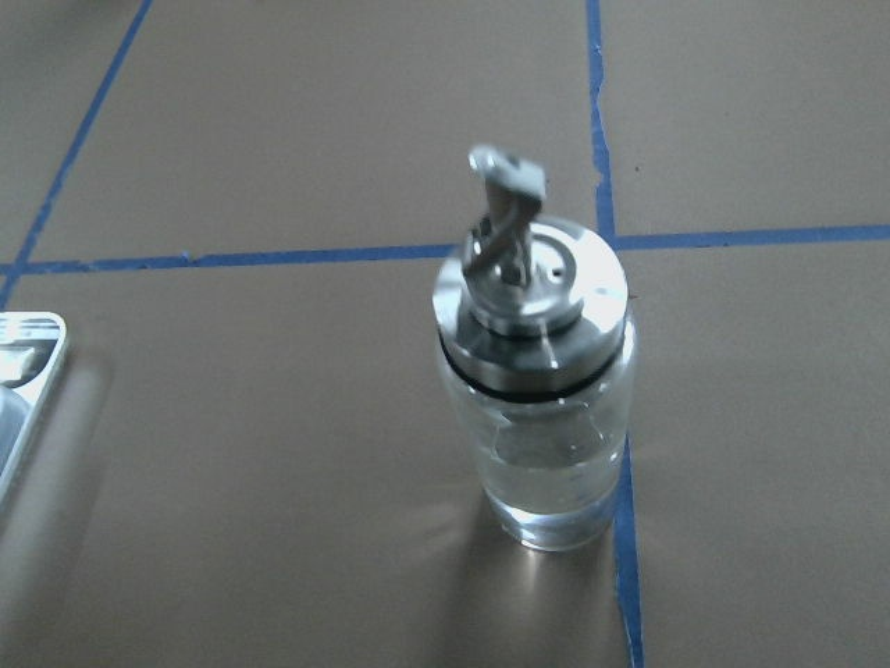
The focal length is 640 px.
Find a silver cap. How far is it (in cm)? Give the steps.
Location: (530, 298)
Edges: (448, 258), (625, 306)
Span in pixels = √((625 − 448)² + (306 − 258)²) = 183 px
Physical span ≈ 4.9 cm
Depth = focal length × physical span ÷ span in pixels = 640 × 4.9 ÷ 183 = 17.1 cm
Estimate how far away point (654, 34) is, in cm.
46.2
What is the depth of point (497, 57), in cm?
47.5
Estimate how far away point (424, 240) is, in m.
0.399
